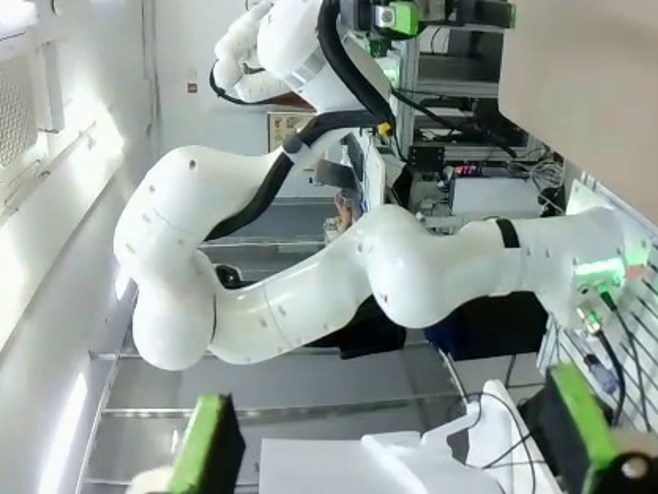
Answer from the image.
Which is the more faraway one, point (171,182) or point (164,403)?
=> Point (164,403).
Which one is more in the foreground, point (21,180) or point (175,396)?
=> Point (21,180).
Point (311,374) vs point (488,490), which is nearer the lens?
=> Point (488,490).
